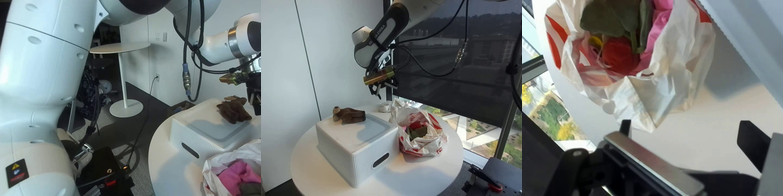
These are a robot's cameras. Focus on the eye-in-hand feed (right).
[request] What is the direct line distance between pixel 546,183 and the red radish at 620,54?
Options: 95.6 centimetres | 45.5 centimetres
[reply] 95.6 centimetres
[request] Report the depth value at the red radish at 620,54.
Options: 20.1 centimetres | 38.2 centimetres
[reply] 38.2 centimetres
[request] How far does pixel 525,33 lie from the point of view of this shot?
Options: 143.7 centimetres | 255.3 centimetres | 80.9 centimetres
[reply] 143.7 centimetres
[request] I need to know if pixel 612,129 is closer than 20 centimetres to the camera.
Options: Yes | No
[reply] No
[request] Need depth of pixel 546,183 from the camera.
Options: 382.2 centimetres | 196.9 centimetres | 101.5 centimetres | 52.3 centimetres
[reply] 101.5 centimetres
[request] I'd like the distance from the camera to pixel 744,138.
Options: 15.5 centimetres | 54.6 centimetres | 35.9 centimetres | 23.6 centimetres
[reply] 15.5 centimetres
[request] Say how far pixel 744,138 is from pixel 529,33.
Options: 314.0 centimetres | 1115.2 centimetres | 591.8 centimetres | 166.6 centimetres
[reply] 166.6 centimetres
